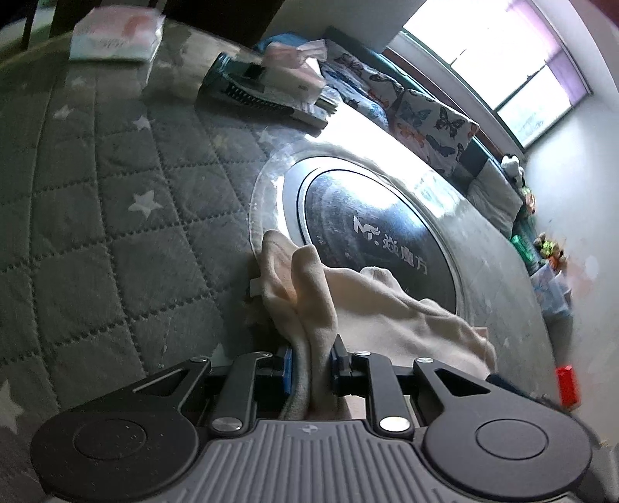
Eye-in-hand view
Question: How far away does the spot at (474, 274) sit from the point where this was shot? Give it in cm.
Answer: Roughly 40.3 centimeters.

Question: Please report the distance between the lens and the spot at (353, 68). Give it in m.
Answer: Around 1.466 meters.

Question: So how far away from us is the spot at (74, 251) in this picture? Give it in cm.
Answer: 12.5 centimeters.

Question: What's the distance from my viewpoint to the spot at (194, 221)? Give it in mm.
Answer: The spot at (194, 221) sits about 184 millimeters away.

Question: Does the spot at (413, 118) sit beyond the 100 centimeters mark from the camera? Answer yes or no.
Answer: yes

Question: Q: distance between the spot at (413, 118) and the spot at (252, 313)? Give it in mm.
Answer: Close to 1981 millimeters.

